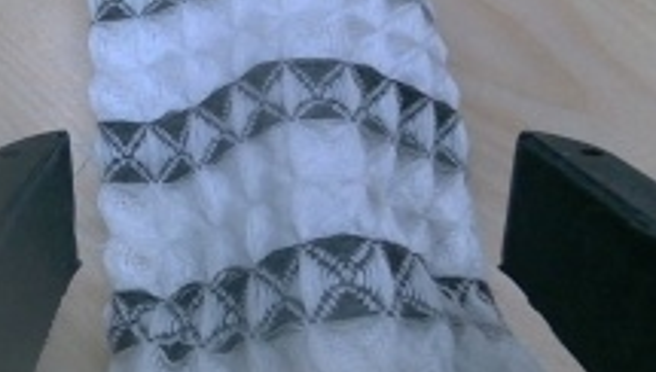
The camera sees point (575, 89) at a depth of 160 millimeters.
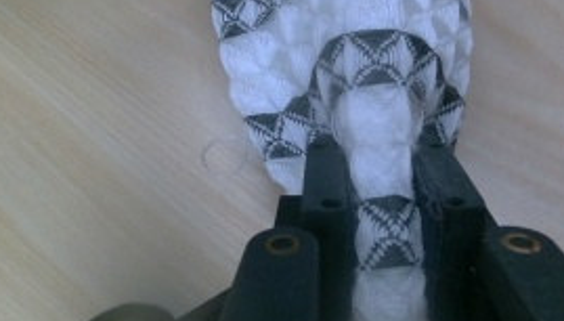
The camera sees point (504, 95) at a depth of 133 millimeters.
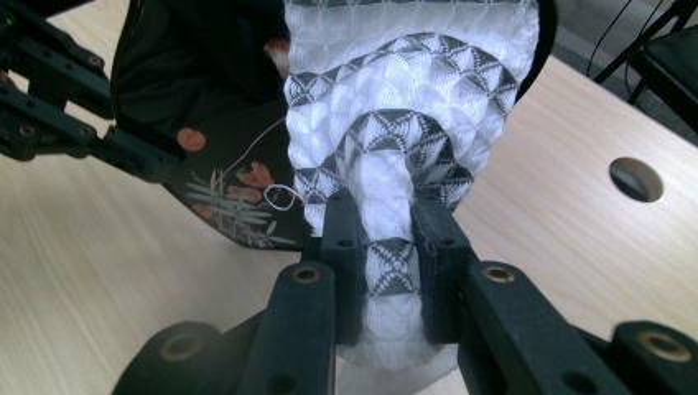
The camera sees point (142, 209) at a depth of 296 millimeters.
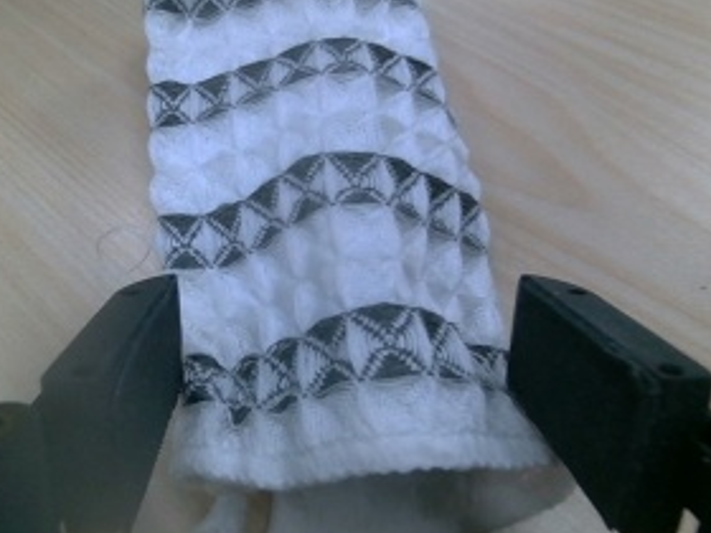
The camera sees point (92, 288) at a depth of 127 millimeters.
